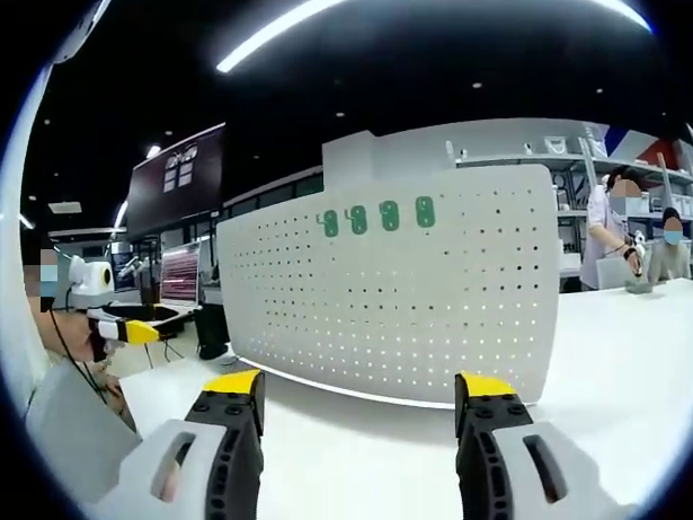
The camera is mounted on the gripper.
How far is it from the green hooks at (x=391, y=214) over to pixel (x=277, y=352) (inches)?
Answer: 14.8 in
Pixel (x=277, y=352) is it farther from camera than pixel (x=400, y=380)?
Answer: yes
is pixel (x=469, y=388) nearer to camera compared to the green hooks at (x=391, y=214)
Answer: yes
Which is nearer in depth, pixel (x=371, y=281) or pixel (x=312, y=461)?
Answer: pixel (x=312, y=461)
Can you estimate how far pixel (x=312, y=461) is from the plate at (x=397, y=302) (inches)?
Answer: 10.4 in
